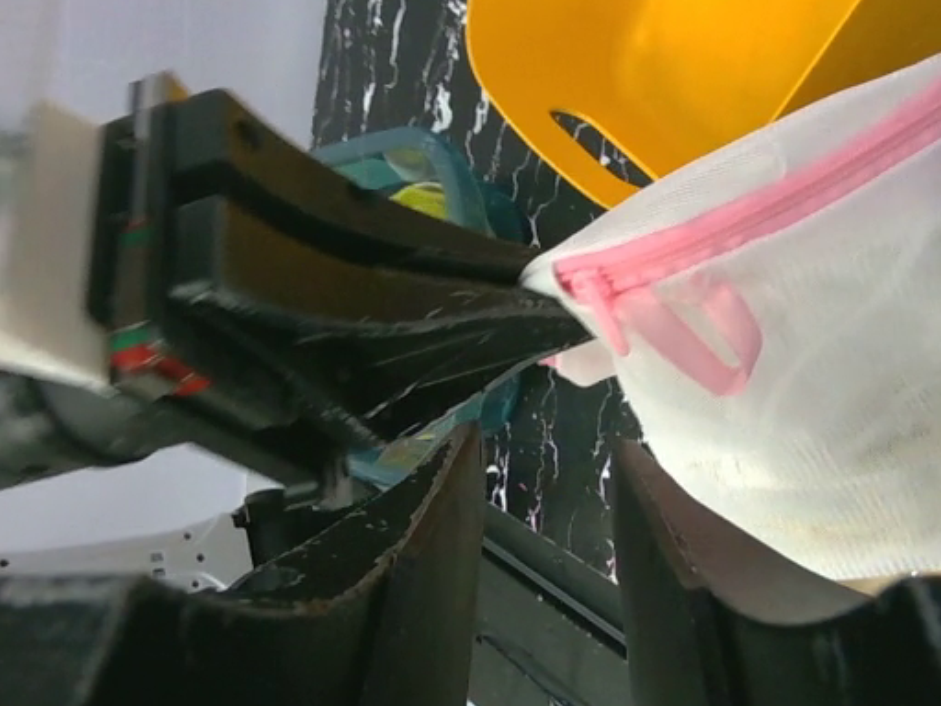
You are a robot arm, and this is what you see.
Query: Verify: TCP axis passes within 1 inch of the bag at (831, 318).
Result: No.
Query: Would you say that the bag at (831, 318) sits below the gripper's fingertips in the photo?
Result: No.
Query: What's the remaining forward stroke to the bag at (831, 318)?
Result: Around 1.9 inches.
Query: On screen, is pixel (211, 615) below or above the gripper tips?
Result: Below.
